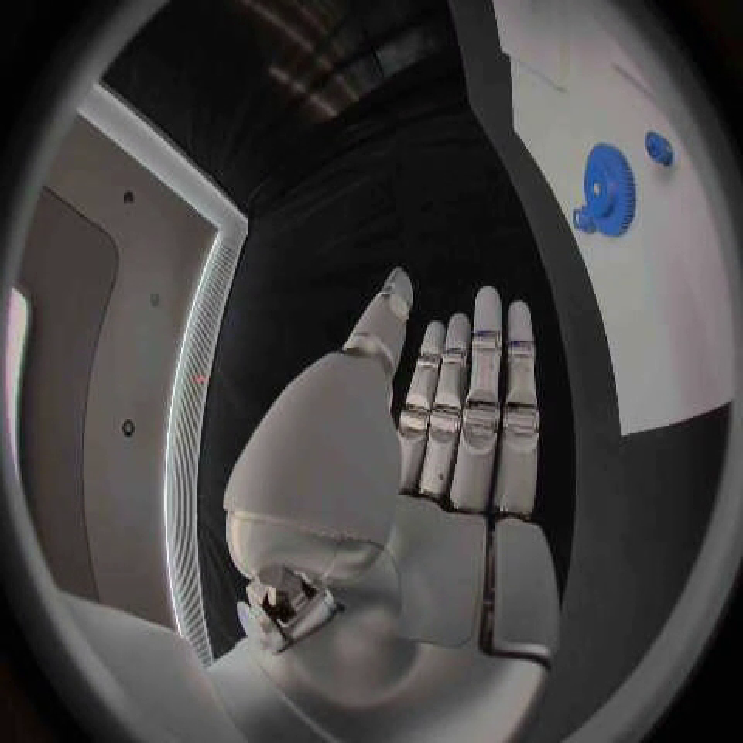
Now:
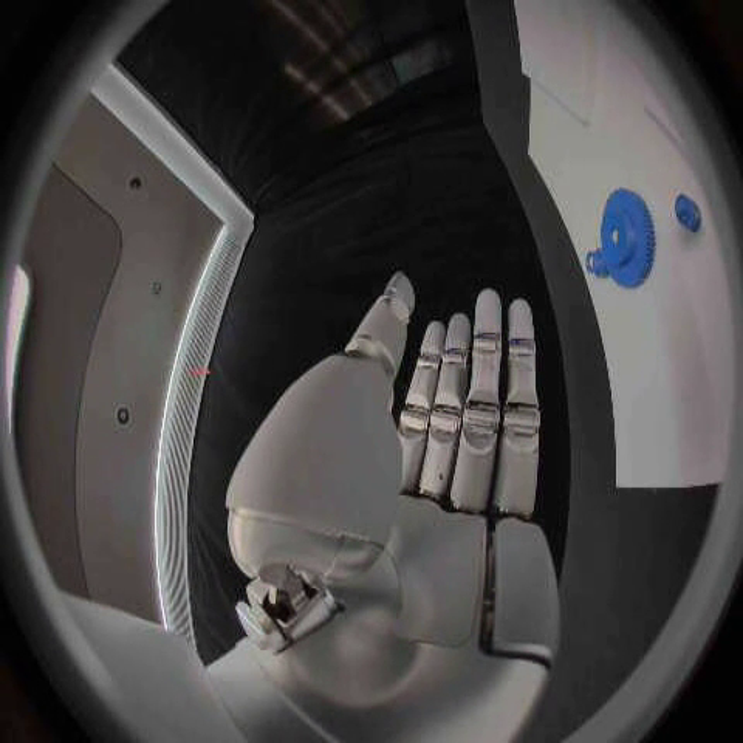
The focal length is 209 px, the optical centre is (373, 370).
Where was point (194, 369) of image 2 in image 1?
[196, 375]
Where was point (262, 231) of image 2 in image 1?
[256, 233]
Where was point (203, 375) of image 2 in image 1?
[206, 380]
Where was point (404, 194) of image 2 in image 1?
[396, 185]
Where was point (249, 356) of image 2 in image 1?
[250, 358]
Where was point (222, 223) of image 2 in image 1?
[216, 229]
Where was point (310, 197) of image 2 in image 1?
[303, 196]
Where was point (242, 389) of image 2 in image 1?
[244, 391]
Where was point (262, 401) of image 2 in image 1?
[265, 401]
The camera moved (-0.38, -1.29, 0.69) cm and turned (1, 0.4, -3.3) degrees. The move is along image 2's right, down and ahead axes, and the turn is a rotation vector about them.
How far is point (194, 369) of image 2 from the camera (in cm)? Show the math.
In image 1: (196, 375)
Lens distortion: too large to triangulate
Depth by eye ≈ 111.4 cm
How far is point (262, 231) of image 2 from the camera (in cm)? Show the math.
In image 1: (256, 233)
Lens distortion: too large to triangulate
Depth by eye ≈ 132.7 cm
